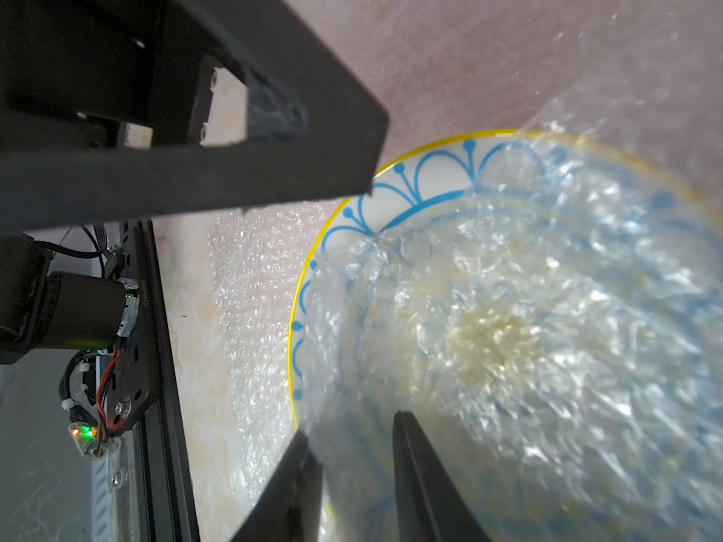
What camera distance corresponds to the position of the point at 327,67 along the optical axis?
54 mm

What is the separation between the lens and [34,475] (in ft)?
1.182

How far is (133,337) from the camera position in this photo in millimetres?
284

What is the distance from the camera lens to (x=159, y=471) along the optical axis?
0.770ft

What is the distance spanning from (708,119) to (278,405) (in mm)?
230

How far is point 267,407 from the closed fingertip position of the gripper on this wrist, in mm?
115

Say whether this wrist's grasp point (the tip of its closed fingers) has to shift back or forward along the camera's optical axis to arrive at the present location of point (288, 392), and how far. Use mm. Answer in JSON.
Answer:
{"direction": "forward", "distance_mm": 89}

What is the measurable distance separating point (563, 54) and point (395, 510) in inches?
7.45

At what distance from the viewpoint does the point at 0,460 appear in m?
0.443

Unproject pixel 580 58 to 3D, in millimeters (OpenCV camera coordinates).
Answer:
(100, -90, 137)

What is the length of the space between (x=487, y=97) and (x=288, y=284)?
0.511 feet

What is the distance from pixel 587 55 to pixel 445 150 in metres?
0.100

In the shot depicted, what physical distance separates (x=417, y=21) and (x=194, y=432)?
0.310 meters

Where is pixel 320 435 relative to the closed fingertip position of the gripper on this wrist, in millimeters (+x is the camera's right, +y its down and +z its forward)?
(-13, 1, 3)

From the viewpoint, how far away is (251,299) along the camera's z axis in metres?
0.223

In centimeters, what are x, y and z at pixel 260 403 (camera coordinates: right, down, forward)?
(-6.5, 7.8, 19.5)

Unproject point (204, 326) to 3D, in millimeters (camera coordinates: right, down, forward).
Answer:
(-129, 42, 248)

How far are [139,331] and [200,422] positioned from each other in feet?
0.383

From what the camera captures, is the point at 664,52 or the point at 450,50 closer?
the point at 664,52

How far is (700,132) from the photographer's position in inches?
4.27

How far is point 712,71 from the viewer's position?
111 mm

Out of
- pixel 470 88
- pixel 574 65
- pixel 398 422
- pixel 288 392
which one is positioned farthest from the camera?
pixel 288 392

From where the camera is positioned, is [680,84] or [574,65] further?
[574,65]

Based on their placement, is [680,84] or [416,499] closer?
[416,499]

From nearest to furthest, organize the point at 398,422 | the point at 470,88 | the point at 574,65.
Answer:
the point at 398,422 < the point at 574,65 < the point at 470,88

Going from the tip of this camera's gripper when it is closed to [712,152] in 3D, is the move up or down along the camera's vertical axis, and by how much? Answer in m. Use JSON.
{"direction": "up", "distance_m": 0.087}

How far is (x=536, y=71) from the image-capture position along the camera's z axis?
0.147 m
